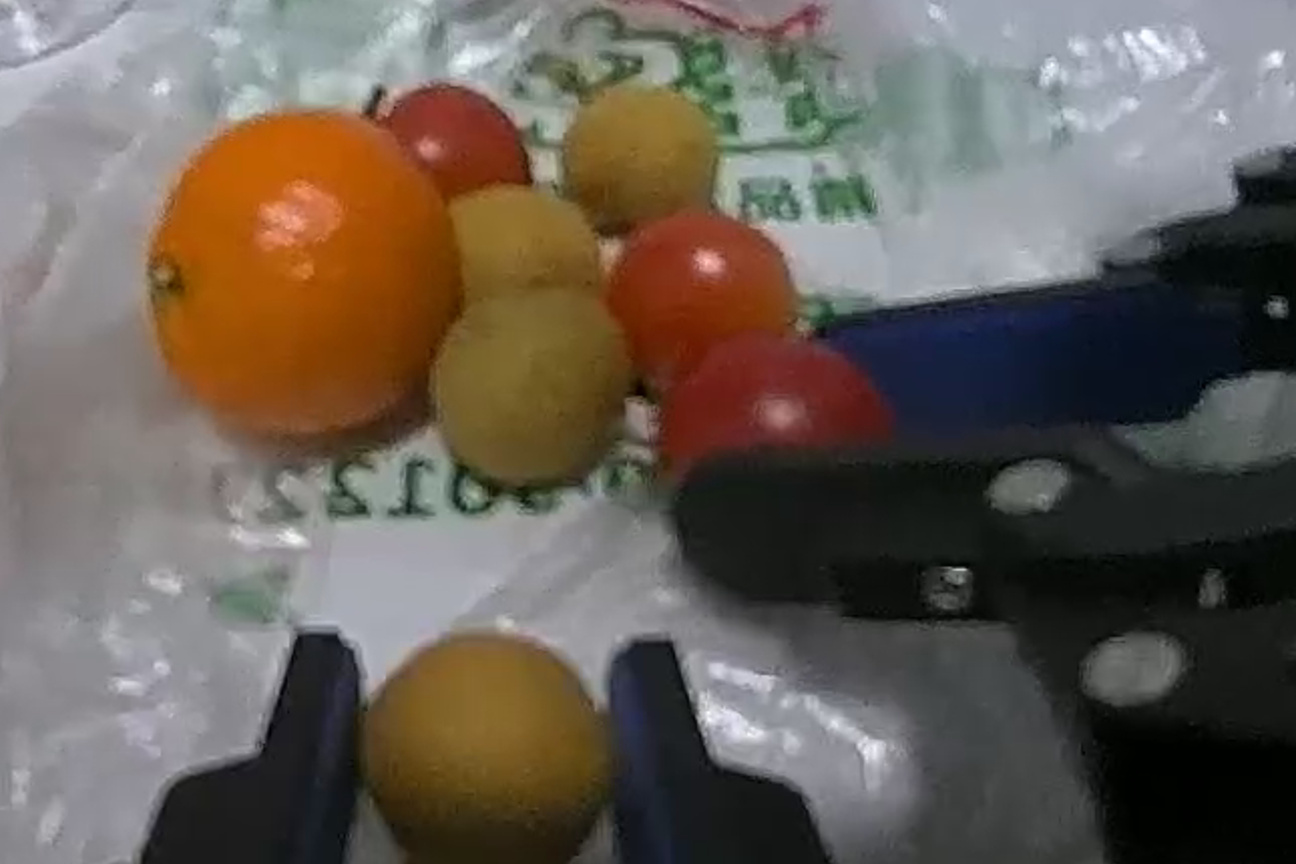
<question>If the small yellow-brown fruit near <487, 762> rested centered on top of the orange near <298, 256>, would it hide the orange near <298, 256> from a camera looking straight down?</question>
<answer>no</answer>
<question>If the arm's fingers were set just wide enough for the orange near <298, 256>, would they be too wide for the small yellow-brown fruit near <487, 762>?</question>
<answer>yes</answer>
<question>If the image were spun half a turn in its own plane, would the orange near <298, 256> lie to the left or right of the red tomato near <688, 282>?</question>
<answer>right</answer>
<question>Which of the small yellow-brown fruit near <487, 762> or the red tomato near <688, 282> could a straight wire from the camera reach only using the longer length?</question>
<answer>the red tomato</answer>
<question>In the picture, is moving to the orange near <298, 256> from the centre a move towards or away from the right edge?</question>
<answer>away from</answer>
<question>In standard pixel coordinates, does the red tomato near <688, 282> have a larger x-coordinate than the small yellow-brown fruit near <487, 762>?</question>
<answer>yes</answer>
